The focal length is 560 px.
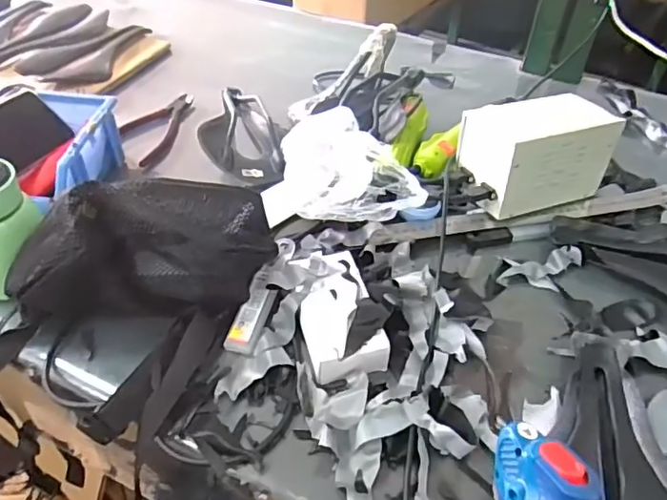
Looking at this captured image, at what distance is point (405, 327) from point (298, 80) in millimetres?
619

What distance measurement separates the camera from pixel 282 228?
0.581 m

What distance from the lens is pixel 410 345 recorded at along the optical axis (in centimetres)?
50.6

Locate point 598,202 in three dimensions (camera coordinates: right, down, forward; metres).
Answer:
(0.314, -0.056, 0.661)

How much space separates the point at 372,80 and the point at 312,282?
1.220ft

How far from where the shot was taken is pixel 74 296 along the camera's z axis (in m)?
0.472

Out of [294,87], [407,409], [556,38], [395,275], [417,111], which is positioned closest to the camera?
[407,409]

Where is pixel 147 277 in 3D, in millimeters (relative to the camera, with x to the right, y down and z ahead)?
(-161, 24, 485)

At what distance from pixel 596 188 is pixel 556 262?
137mm

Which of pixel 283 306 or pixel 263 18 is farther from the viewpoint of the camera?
pixel 263 18

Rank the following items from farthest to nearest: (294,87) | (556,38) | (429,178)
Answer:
(294,87), (556,38), (429,178)

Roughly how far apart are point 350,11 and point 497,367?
179.3 cm

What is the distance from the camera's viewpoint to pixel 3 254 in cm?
50.2

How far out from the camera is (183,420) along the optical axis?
1.464 feet

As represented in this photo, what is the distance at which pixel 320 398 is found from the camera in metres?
0.465

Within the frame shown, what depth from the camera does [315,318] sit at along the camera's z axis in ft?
1.648

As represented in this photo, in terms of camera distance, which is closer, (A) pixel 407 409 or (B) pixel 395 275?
(A) pixel 407 409

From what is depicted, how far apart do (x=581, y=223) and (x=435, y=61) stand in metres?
0.458

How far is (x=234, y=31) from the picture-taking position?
1.100 m

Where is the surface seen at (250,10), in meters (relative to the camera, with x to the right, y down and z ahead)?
(-0.174, -0.499, 1.171)

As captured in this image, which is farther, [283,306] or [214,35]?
[214,35]

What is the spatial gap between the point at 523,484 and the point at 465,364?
0.728ft

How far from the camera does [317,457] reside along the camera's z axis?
43.3cm
